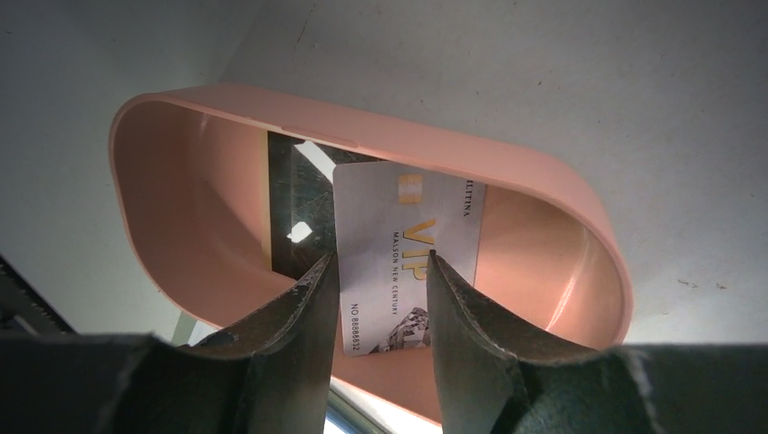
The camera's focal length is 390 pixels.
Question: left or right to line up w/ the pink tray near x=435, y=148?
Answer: right

